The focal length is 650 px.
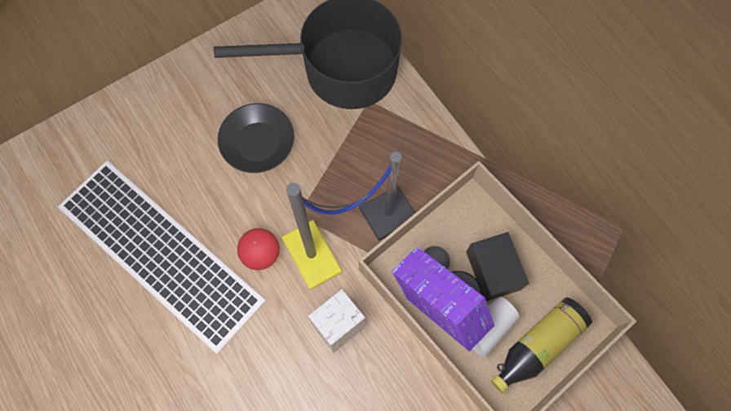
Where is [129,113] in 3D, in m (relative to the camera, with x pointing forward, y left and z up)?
(1.356, 0.489, 0.190)

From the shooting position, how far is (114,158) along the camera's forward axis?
1323mm

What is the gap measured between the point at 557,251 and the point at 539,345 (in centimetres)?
18.1

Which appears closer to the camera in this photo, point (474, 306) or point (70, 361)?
point (474, 306)

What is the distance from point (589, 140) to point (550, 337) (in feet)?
3.406

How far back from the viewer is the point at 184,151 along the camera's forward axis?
133.0cm

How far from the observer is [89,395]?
117.5 cm

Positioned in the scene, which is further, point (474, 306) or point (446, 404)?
point (446, 404)

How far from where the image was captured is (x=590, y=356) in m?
1.168

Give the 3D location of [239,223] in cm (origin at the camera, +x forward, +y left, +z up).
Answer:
(128.2, 24.7, -3.4)

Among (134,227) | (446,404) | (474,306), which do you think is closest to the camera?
(474,306)

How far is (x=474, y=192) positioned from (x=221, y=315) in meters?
0.541

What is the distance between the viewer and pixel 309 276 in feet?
4.041

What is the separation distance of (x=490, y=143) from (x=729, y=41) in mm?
880

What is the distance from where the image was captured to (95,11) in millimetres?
2153

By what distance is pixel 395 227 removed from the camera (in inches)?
49.73

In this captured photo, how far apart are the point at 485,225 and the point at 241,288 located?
485mm

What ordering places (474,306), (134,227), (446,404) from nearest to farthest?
(474,306), (446,404), (134,227)

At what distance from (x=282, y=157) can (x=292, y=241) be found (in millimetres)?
174

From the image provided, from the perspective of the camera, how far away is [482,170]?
124.5cm

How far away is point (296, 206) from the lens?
95.1 centimetres

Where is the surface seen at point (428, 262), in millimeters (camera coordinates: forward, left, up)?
(1113, -108, -98)
